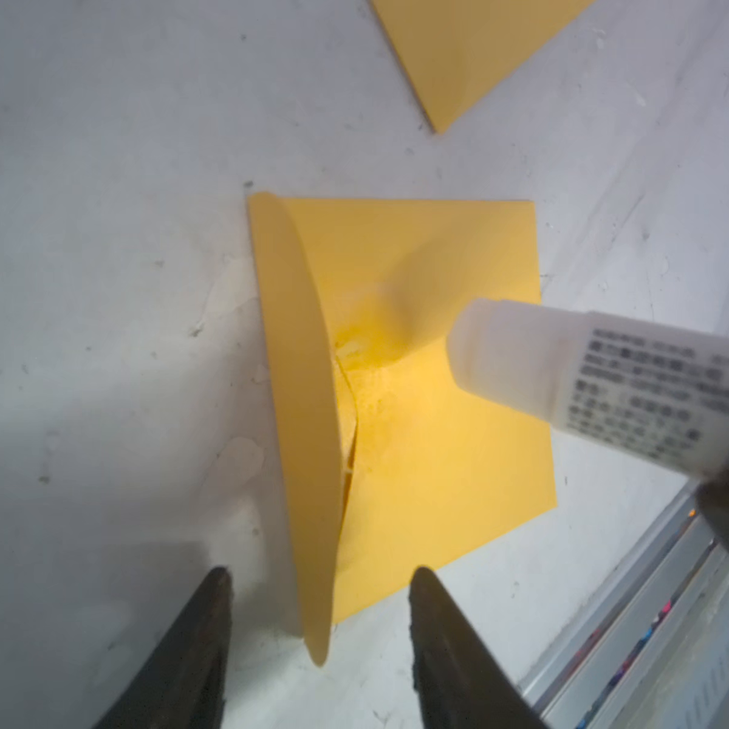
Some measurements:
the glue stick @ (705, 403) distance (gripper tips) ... 3.2 in
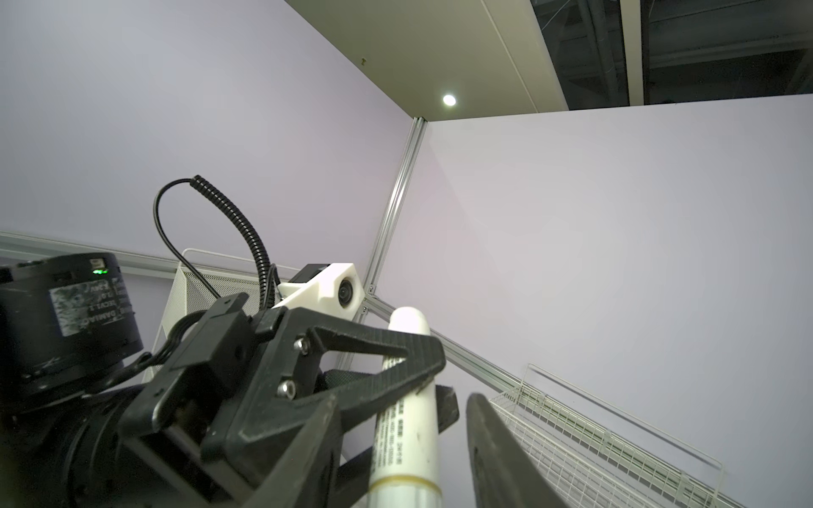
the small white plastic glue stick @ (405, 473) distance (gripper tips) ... 0.6 in
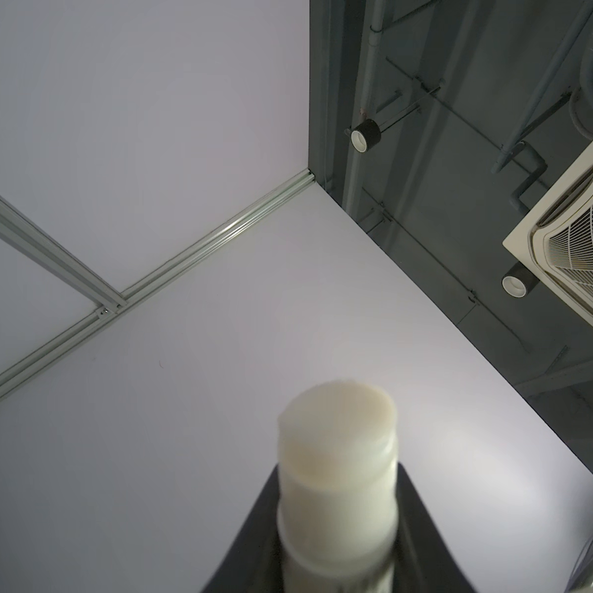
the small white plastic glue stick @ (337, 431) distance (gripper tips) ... 1.5 in
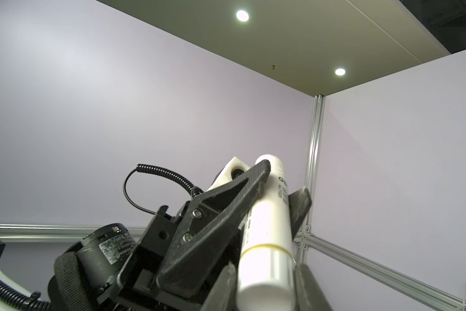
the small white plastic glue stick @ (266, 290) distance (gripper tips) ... 0.6 in
